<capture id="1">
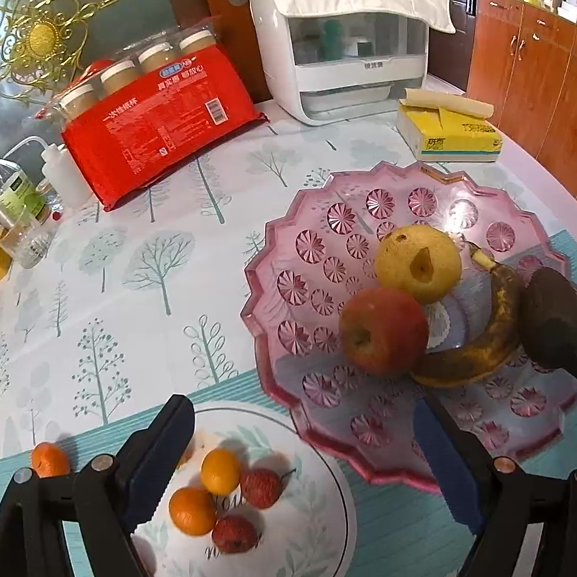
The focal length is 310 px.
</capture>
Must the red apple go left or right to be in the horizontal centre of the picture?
Left.
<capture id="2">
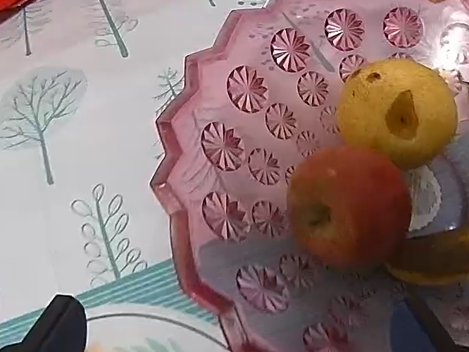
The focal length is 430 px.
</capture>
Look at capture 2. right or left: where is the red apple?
Right.
